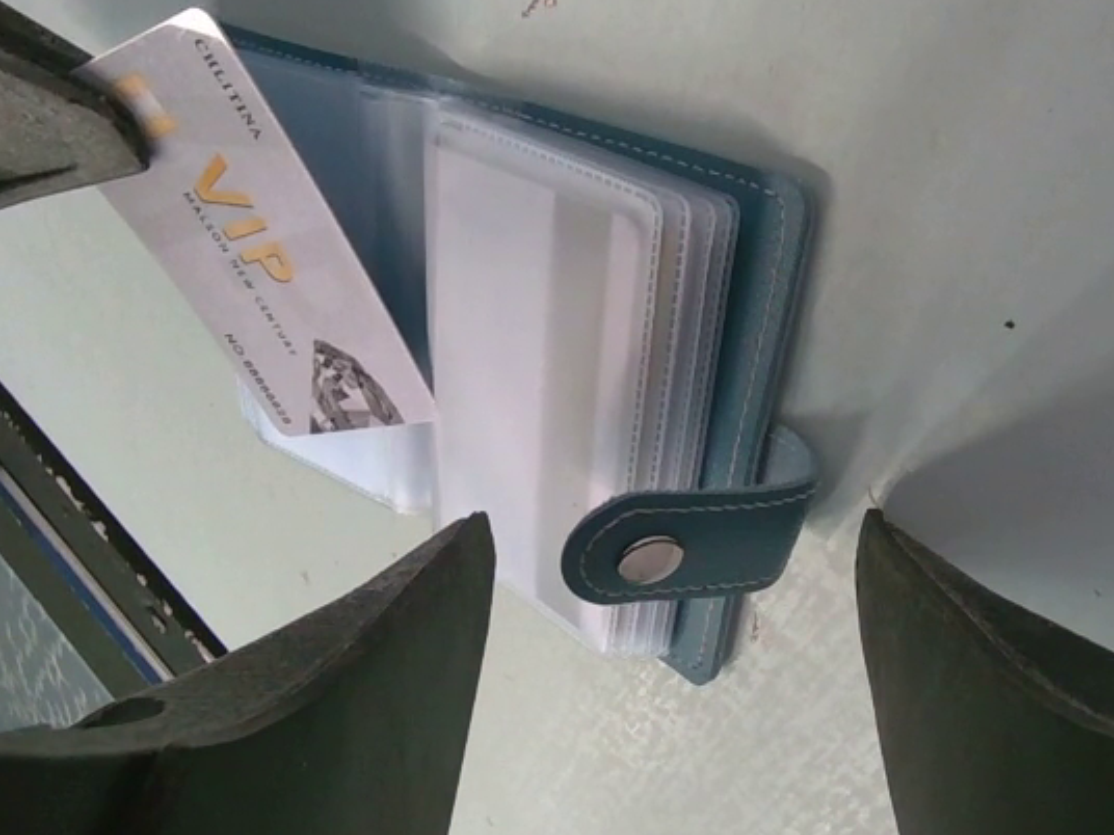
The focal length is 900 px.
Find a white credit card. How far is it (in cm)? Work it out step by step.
Location: (223, 208)
Endpoints: (122, 45), (355, 429)
Apparent size = √((355 - 122)² + (429 - 45)²) = 449 px
Real size ≈ 8.6 cm
Depth = focal length × real size / apparent size = 900 × 8.6 / 449 = 17.2 cm
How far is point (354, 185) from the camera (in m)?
0.178
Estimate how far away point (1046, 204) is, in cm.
11.7
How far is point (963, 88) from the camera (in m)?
0.117
